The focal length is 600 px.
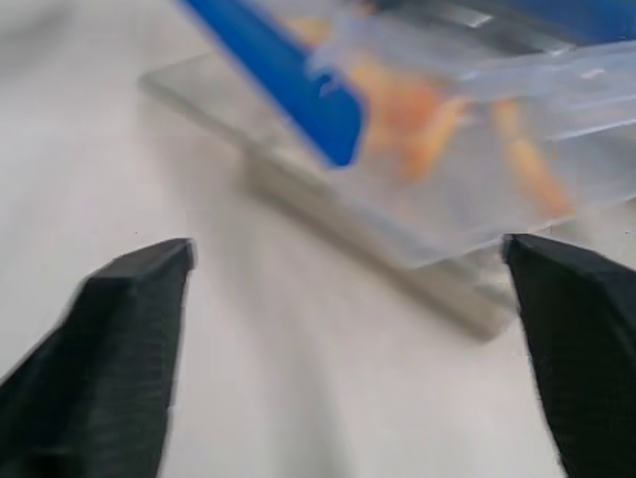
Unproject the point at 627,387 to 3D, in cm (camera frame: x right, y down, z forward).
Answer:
(3.3, 1.6, 6.5)

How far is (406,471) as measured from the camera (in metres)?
0.172

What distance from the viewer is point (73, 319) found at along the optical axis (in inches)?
2.76

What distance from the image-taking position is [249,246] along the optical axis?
0.246 meters

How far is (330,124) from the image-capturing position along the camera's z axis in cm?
18.9

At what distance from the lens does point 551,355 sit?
0.083 m

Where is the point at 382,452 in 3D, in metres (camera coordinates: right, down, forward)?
(0.019, 0.062, 0.177)

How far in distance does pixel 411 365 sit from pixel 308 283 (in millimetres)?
52

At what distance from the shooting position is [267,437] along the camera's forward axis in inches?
7.13

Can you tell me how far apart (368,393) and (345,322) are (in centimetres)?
3.0

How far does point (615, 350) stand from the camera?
6.7 cm

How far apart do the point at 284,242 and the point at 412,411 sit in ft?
0.299

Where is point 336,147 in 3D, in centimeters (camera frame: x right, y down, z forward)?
(0.6, -2.9, 18.9)

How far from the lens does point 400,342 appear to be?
209 millimetres

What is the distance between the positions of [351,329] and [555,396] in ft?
0.442

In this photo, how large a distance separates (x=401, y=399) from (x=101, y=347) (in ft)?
0.459

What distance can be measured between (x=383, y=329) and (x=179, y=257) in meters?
0.129

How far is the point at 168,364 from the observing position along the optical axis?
0.087m
